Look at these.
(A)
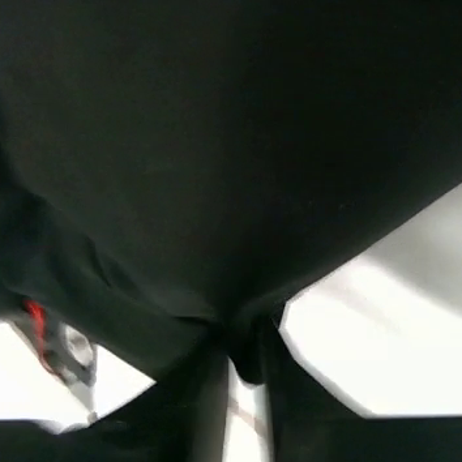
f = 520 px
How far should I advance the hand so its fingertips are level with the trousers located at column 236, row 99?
39 millimeters
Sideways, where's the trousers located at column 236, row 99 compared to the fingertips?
Left 2 millimeters
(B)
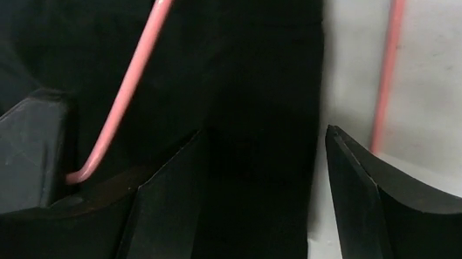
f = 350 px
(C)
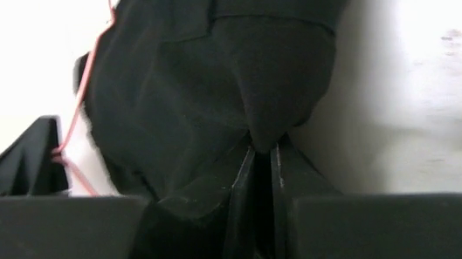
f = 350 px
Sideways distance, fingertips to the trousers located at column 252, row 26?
Left 6 millimeters
